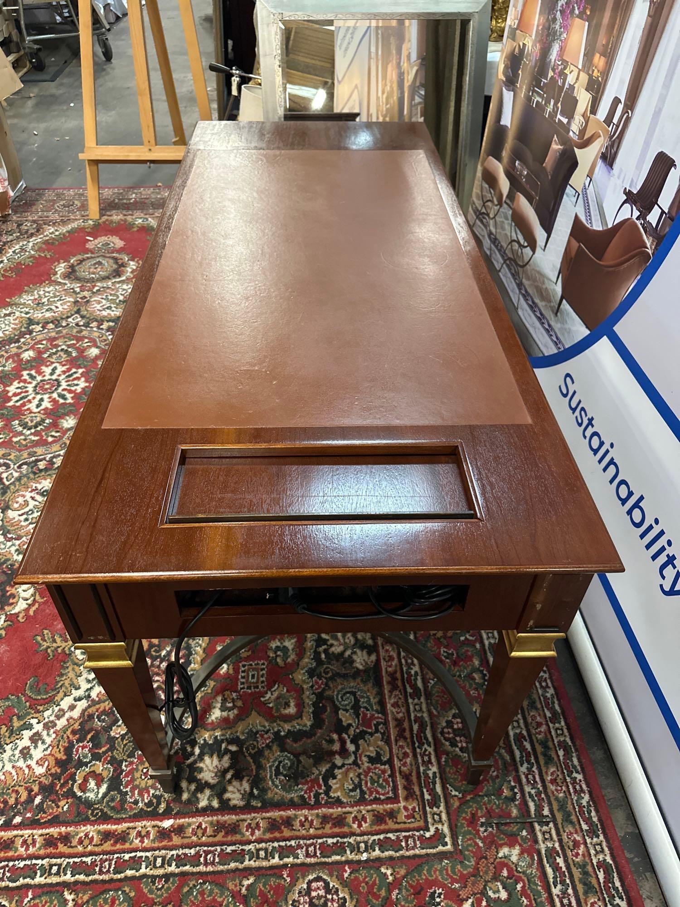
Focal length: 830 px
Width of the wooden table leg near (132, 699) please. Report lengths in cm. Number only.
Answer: 6.7
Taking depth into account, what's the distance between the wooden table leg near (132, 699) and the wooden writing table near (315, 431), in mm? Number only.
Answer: 529
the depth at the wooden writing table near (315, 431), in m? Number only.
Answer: 1.286
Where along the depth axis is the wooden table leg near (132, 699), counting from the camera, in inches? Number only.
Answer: 53.1
